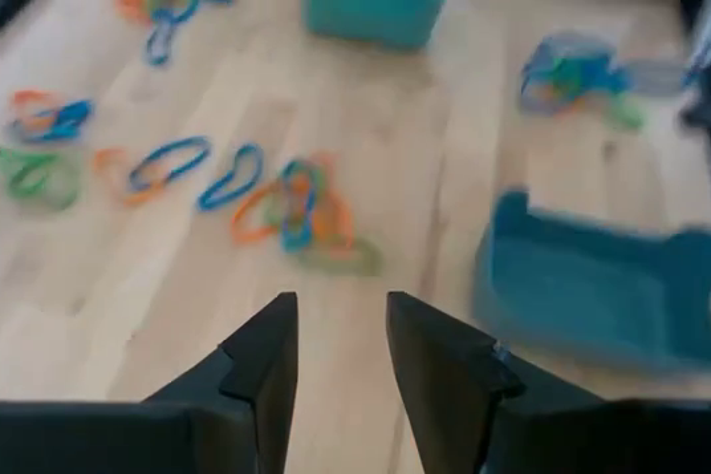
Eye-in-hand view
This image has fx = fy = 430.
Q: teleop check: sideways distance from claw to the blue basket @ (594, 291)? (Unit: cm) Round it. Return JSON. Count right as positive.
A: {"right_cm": 21}
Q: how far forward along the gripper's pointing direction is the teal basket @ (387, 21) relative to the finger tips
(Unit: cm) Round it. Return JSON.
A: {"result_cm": 38}
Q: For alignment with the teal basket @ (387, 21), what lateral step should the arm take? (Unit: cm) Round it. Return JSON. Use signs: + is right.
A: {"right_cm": 7}
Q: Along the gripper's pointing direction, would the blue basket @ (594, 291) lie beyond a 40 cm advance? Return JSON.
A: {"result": false}
